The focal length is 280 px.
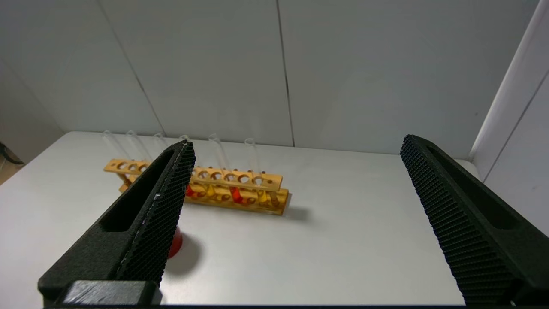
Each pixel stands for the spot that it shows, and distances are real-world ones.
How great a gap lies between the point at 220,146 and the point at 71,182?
0.414 metres

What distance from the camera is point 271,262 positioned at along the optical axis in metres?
0.507

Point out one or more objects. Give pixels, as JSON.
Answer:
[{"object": "rack", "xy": [240, 178]}]

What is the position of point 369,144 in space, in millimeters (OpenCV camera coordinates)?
(221, -31, 664)

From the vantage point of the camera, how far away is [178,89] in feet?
2.307

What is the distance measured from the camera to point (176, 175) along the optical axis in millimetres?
103

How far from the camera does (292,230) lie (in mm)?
549

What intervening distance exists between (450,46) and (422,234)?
333 millimetres

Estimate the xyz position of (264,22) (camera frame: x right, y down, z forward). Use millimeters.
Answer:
(-23, -259, 532)

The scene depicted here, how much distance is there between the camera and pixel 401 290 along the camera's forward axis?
442 millimetres

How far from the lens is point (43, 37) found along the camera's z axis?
0.701 metres

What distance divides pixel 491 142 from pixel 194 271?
613 millimetres

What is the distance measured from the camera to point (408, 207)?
1.818 ft

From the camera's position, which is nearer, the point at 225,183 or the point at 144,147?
the point at 225,183

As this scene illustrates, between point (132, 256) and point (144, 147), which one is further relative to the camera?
point (144, 147)

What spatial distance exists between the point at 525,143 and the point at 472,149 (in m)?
0.171

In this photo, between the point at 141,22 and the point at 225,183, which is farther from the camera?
the point at 141,22

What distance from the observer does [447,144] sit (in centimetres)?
60.8
